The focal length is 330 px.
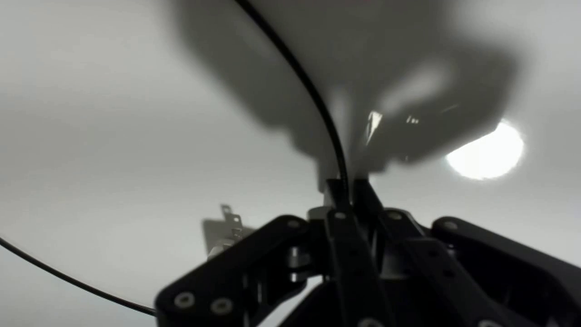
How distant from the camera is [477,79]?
13.5 cm

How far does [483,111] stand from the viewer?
142 mm

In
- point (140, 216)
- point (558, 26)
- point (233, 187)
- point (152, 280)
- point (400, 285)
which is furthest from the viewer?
point (152, 280)

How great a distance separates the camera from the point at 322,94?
15.4 centimetres

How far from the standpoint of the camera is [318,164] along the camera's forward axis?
0.579ft

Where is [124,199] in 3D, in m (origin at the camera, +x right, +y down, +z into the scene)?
(-0.114, 0.023, 0.228)

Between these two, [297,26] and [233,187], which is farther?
[233,187]

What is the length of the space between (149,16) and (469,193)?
0.571ft

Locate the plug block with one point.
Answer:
(224, 247)

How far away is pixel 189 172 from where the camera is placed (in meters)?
0.201

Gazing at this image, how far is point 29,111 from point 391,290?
225 mm

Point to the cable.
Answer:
(321, 101)

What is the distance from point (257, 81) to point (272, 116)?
0.061 feet

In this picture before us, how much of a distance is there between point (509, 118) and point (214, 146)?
14.2 cm

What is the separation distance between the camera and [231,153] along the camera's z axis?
0.185 meters

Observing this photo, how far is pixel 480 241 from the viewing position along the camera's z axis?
110 millimetres

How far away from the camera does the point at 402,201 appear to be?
0.583ft

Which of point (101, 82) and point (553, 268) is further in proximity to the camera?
point (101, 82)

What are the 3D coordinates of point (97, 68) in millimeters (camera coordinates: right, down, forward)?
(-100, -50, 173)
